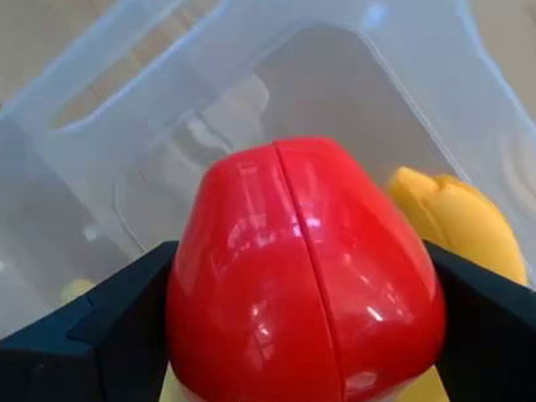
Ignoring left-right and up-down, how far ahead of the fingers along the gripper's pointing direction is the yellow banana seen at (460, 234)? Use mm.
around 15 mm
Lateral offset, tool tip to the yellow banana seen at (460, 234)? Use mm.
48 mm right
